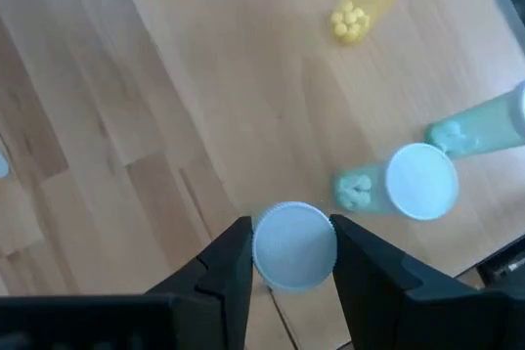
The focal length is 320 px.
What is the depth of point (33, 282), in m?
0.28
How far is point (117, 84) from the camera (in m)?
0.30
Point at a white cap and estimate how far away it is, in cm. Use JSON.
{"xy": [293, 246], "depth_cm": 9.3}
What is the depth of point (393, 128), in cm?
17.4
